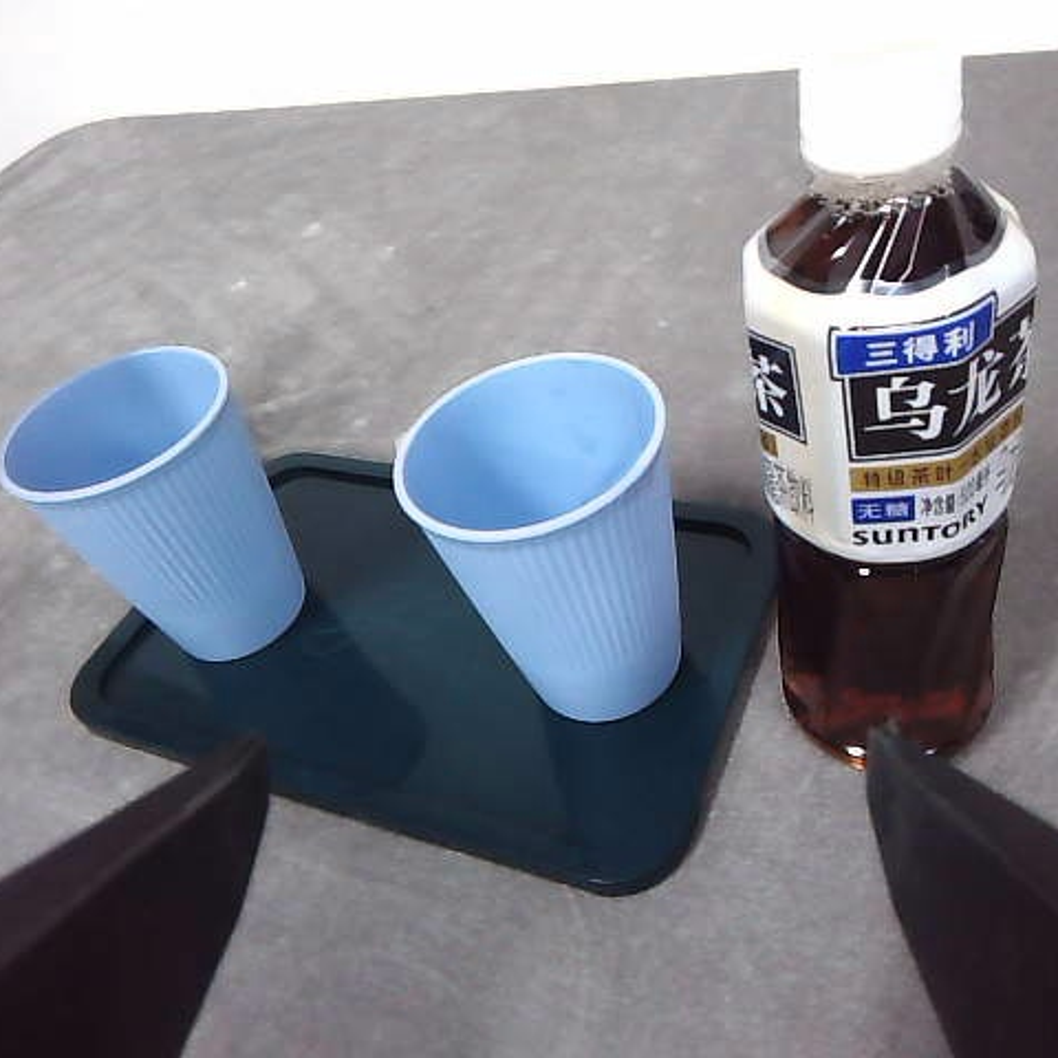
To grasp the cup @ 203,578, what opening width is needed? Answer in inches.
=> approximately 2.9 in
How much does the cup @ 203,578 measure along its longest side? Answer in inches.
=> approximately 4.7 in
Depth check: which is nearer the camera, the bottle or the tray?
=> the bottle
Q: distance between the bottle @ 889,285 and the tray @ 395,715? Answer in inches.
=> approximately 9.5 in
